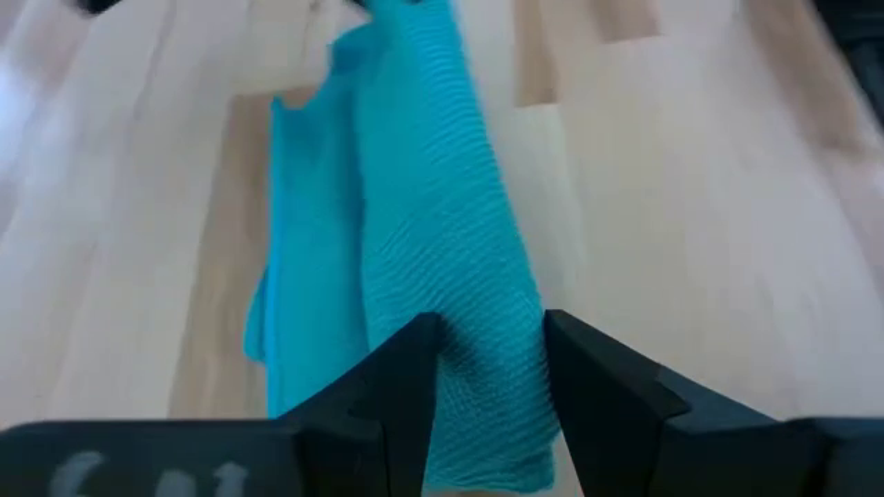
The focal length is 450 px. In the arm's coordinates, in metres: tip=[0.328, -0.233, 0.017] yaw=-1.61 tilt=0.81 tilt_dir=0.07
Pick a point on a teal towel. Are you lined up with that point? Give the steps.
Teal towel: at (397, 247)
Spot straight below the gripper: (487, 331)
Offset right in the picture ~ -0.021 m
Offset up in the picture ~ 0.020 m
Picture right, in the arm's axes = (cos(yaw), sin(yaw)) = (cos(-1.61), sin(-1.61)) = (-0.039, -0.999)
Picture up, in the arm's axes = (-sin(yaw), cos(yaw)) = (0.999, -0.039)
Move = offset right * picture right + offset up * picture up = -0.021 * (-0.039, -0.999) + 0.020 * (0.999, -0.039) = (0.021, 0.020) m
Goal = tip + move = (0.328, -0.233) + (0.021, 0.020) = (0.349, -0.213) m
Distance to move = sqrt(0.021**2 + 0.020**2) = 0.029 m
Lined up (within 0.02 m)? 0.029 >= 0.02, so no
